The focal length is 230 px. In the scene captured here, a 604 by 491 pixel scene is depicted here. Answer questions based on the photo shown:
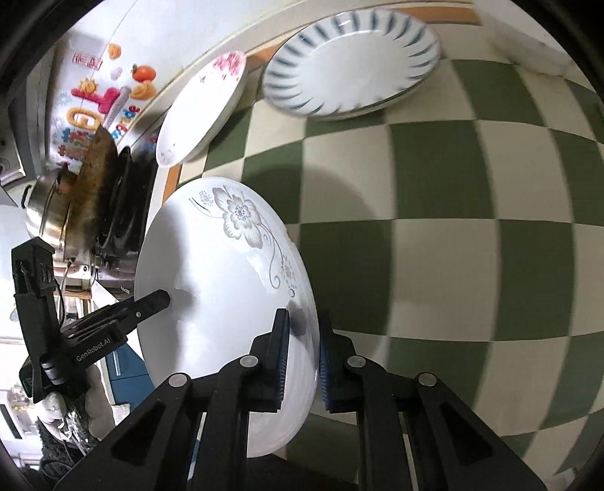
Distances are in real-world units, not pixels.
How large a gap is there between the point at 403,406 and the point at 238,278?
13.4 centimetres

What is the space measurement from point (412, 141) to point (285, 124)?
126mm

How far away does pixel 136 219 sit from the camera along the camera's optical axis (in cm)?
38.0

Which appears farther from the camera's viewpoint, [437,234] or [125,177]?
[125,177]

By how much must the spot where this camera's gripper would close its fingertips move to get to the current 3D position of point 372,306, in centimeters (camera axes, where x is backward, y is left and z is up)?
(-2.2, -4.8, 0.3)

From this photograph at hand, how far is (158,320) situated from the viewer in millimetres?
191

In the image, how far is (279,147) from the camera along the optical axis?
0.675ft

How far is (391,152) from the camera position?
0.151 m

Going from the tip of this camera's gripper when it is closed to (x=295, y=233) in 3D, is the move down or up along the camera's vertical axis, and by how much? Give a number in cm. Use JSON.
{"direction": "up", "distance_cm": 5.6}

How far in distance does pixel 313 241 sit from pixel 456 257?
0.345 ft

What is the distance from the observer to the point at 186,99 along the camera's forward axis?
0.305 m

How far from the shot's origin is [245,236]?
15.0cm

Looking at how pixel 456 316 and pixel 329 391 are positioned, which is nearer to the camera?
pixel 329 391

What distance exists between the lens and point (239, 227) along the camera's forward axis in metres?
0.149

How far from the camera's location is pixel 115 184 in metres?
0.322

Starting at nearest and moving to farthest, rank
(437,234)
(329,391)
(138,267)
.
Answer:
(329,391)
(437,234)
(138,267)

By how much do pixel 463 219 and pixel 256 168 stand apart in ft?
0.622

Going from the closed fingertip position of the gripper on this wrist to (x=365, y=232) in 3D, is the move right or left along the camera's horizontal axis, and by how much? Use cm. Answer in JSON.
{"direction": "right", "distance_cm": 4.4}

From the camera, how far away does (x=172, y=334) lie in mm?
190

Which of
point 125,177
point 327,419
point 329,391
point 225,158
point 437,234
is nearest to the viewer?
point 329,391

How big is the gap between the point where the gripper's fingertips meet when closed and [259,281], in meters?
0.043

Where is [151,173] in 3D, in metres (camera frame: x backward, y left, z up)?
(-0.374, 0.299, 0.169)

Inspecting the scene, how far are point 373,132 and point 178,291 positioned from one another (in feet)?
0.719

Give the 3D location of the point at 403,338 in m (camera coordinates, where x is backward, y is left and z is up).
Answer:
(-0.137, -0.069, -0.054)

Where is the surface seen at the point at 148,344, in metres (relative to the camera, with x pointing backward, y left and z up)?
(-0.181, 0.150, -0.085)

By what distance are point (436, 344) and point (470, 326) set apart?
0.086 ft

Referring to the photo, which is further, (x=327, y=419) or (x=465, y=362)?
(x=327, y=419)
